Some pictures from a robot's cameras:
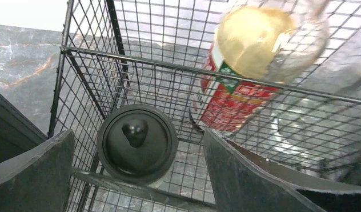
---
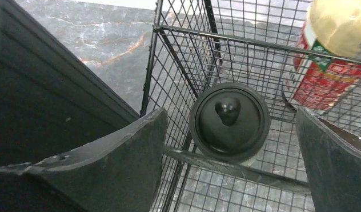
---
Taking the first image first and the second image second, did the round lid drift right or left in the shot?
Right.
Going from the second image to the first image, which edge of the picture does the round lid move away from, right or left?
Right.
